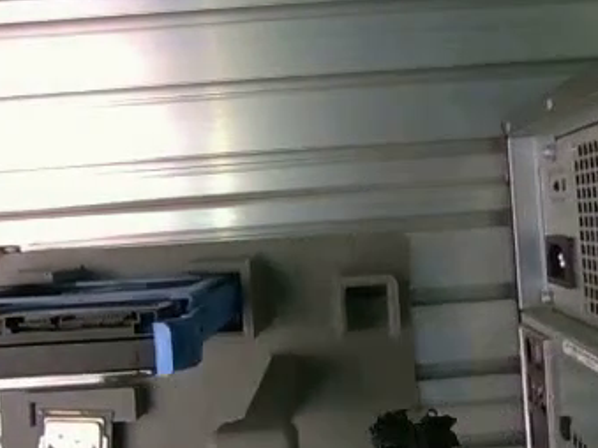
Q1. Can you estimate how far the disk seen at [41, 346] is from the point at [41, 323]? Give it in mm. A rough figure will do.
A1. 7 mm.

Q2. Determine whether the point at [531, 418] or the disk seen at [41, 346] is closer to the camera.
A2. The disk seen at [41, 346].

Q3. Depth reading at the point at [254, 365]? Give it in mm. A rough figure will do.
A3. 367 mm.

Q4. How far is the grey fixture seen at [313, 385] located from the point at [431, 314]? Give it in mm. A rough figure will do.
A4. 72 mm.

Q5. I'm trying to tell which is farther from the camera, the point at [41, 323] or the point at [108, 71].
A5. The point at [108, 71].

Q6. Is the grey fixture seen at [313, 385] out past 700 mm from the camera?
A6. No.

Q7. distance the point at [254, 365] and the point at [309, 395]
Give it in mm. A rough figure will do.
A7. 32 mm.

